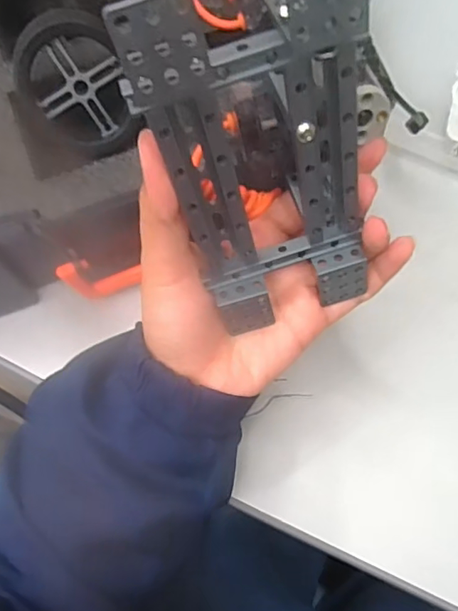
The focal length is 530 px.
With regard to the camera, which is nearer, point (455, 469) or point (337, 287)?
point (337, 287)

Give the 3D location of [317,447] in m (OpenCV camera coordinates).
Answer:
(0.056, 0.090, 0.313)

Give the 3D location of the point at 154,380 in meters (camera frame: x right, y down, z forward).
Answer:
(-0.035, 0.039, 0.258)

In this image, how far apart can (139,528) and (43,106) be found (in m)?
0.24

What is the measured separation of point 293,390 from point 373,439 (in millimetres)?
60

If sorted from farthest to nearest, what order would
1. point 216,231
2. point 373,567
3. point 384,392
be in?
1. point 384,392
2. point 373,567
3. point 216,231

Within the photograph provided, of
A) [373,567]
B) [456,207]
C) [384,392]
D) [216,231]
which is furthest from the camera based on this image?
[456,207]

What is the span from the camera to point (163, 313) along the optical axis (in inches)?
9.76

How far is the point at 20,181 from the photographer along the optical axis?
319 mm

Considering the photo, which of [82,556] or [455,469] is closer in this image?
[82,556]

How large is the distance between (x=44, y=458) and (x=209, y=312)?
0.383ft

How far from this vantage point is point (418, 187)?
0.39m

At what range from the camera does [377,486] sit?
306 mm

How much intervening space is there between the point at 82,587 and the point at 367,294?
21.3 cm

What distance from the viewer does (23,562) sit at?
10.39 inches

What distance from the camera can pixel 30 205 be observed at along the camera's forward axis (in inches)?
12.17

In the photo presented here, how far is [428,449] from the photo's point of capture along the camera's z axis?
31.3 cm

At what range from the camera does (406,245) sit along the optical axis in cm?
24.7

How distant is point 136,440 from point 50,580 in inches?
3.47

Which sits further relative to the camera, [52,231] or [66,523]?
[52,231]

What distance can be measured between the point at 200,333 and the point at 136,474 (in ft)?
0.26

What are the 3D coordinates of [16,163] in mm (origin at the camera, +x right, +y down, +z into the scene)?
(-112, -70, 324)

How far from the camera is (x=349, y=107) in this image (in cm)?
20.4
